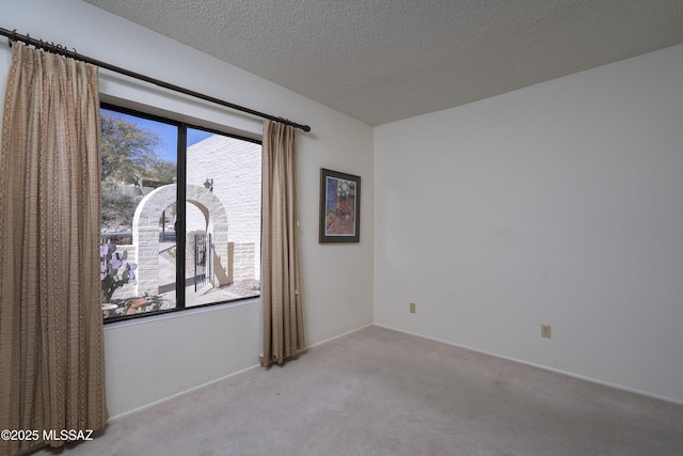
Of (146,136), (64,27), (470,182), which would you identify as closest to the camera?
(64,27)

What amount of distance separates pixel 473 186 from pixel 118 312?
315cm

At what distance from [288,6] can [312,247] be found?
6.49ft

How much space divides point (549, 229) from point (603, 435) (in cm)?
150

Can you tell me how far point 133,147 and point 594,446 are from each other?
333 centimetres

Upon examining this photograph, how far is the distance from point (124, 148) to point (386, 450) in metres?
2.46

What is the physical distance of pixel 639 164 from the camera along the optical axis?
2262 mm

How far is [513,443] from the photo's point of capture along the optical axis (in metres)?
1.70

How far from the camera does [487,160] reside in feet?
9.80

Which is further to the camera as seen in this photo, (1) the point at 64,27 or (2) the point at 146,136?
(2) the point at 146,136

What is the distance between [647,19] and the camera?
6.09 ft

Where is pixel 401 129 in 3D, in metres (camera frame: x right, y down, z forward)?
(0.71, -1.16, 3.61)

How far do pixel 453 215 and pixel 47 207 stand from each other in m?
3.15

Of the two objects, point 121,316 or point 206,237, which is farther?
point 206,237

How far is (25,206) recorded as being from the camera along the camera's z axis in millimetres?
1538

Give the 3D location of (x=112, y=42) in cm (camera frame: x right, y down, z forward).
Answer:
(-139, -113, 186)

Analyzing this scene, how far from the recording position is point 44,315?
1574 millimetres

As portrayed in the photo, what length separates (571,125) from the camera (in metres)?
2.53

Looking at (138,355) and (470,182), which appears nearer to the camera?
(138,355)

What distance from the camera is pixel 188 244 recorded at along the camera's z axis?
2.35 meters

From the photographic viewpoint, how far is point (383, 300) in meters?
3.77

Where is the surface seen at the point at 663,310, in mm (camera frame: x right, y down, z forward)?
(2291, 585, 2176)

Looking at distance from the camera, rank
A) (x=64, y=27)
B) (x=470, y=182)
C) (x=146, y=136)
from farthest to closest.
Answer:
1. (x=470, y=182)
2. (x=146, y=136)
3. (x=64, y=27)
